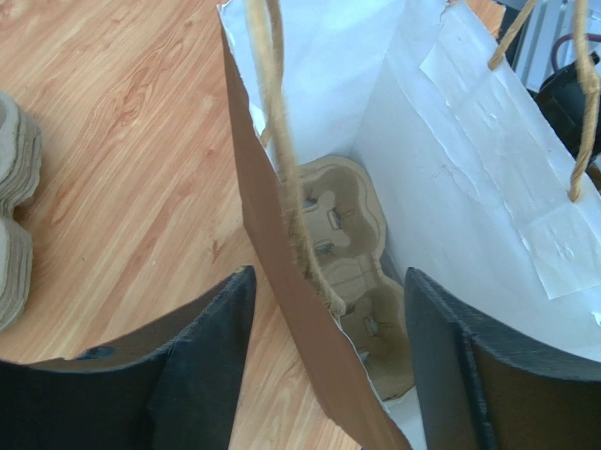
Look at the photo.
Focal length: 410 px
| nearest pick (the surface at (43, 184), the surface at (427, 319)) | the surface at (427, 319) |
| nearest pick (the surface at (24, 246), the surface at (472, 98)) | the surface at (472, 98) |
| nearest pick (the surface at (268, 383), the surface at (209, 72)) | the surface at (268, 383) |
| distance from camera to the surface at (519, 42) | 560 millimetres |
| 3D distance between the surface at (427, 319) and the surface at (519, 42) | 603 millimetres |
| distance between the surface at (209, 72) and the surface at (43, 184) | 215 millimetres |
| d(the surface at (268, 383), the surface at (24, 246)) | 238 millimetres |
